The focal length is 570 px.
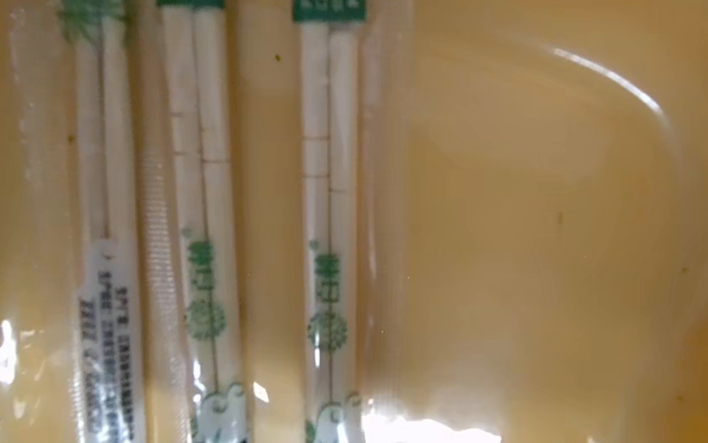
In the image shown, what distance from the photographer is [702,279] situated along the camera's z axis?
0.111 meters

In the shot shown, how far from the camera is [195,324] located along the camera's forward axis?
11.5 centimetres

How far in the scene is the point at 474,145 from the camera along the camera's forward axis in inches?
4.19

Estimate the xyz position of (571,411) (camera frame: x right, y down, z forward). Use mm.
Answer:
(46, 38, 119)

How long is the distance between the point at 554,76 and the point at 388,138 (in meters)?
0.031

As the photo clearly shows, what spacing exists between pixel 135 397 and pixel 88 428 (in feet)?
0.044

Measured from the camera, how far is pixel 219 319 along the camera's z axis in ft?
0.378

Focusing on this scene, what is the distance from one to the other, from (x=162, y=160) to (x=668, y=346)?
4.20 inches

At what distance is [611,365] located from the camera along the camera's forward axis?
0.382ft

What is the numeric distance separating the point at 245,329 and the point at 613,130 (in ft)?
0.260

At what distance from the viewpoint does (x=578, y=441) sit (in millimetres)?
121

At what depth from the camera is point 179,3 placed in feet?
0.333

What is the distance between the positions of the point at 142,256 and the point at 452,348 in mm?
65

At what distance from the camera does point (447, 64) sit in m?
0.103

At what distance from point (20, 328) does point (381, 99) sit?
86 mm

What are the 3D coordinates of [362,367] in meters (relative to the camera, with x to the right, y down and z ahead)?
(0.002, 0.029, 0.118)

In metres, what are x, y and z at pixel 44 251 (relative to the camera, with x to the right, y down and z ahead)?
(-0.061, 0.006, 0.115)

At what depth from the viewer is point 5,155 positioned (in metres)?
0.111
